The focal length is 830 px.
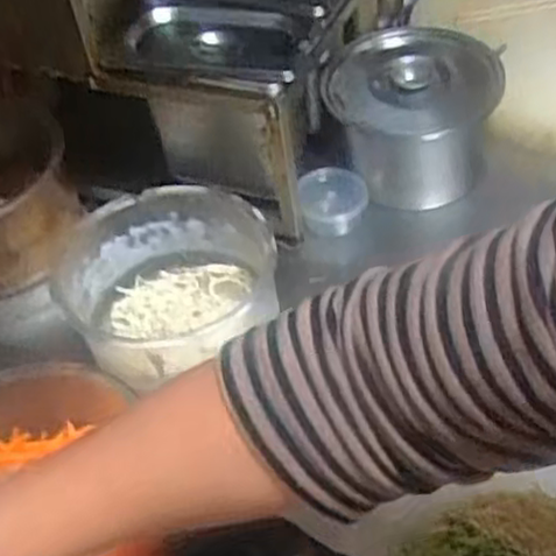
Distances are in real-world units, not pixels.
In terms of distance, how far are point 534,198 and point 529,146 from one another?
6.3 centimetres

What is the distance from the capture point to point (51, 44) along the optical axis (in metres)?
0.89

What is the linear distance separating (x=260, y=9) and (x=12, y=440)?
45.8 cm

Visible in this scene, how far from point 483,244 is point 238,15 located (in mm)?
559

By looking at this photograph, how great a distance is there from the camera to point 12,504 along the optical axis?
40.8 centimetres

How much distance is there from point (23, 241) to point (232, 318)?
0.891ft

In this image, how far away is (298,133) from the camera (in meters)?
0.79

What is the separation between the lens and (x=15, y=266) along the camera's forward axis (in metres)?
0.81

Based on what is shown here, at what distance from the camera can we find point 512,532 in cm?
49.2

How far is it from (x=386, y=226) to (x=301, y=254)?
9.3cm

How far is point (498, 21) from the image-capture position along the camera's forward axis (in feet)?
3.23

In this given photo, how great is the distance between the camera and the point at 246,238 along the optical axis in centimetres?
78.9

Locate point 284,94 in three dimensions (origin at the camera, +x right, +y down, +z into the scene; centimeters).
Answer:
(0.9, -15.5, 73.3)

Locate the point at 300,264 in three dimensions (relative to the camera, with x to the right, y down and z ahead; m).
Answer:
(0.024, -0.012, 0.817)

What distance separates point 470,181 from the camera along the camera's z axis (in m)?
0.84

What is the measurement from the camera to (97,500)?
0.40 metres

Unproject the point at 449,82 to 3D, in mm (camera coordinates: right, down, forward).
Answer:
(166, -187, 800)

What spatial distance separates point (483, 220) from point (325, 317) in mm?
555
